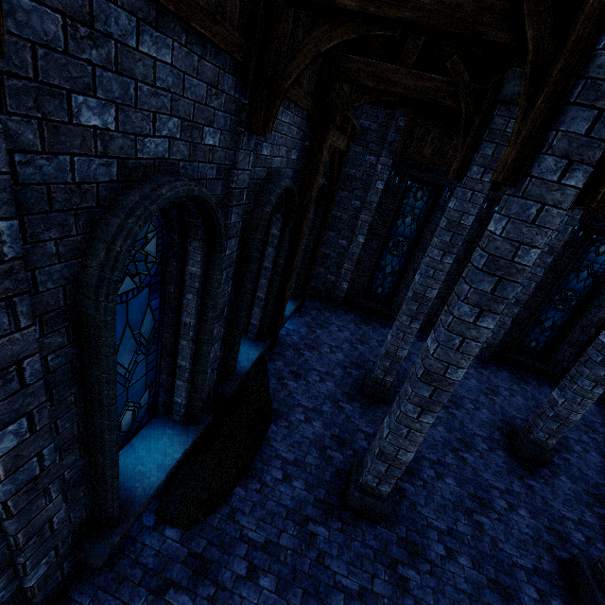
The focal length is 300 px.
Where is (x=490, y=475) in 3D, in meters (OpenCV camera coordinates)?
(4.23, 3.89, 6.82)

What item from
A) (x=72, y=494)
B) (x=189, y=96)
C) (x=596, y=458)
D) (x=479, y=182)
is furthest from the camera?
(x=596, y=458)

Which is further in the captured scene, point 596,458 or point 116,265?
point 596,458

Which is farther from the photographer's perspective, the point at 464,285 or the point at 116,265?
the point at 464,285

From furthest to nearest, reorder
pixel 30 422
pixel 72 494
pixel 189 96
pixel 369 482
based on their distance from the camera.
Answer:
pixel 369 482
pixel 72 494
pixel 189 96
pixel 30 422

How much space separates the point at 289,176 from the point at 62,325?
16.3 feet

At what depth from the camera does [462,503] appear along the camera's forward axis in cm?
602

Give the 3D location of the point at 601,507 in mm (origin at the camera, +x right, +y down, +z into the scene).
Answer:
(6761, 4625, 6836)

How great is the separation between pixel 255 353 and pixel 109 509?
14.0ft

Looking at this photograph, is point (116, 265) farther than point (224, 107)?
No

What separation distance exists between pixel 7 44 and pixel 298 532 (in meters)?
6.10

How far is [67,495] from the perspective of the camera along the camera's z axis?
3.12 m

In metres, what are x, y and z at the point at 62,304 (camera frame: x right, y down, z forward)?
(-1.81, 0.02, 2.29)

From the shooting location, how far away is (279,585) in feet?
13.7

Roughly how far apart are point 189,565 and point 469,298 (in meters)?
5.06

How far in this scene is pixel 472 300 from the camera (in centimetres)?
354

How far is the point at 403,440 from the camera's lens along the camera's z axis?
4516mm

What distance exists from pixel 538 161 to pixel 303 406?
243 inches

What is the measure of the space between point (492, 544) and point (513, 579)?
1.58ft

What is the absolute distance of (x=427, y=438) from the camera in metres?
7.33

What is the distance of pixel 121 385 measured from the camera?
3980 millimetres

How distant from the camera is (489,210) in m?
10.1

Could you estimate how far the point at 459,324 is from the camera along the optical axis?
3674mm
